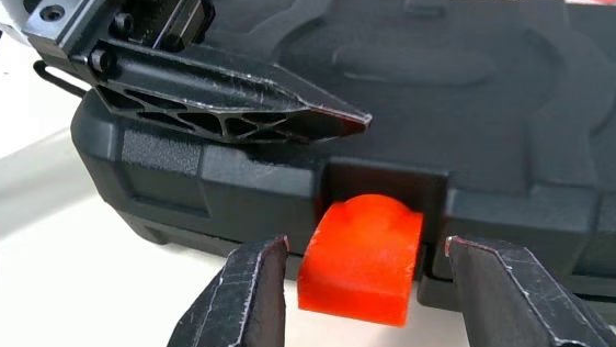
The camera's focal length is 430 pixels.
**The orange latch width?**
0.030 meters

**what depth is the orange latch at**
0.115 meters

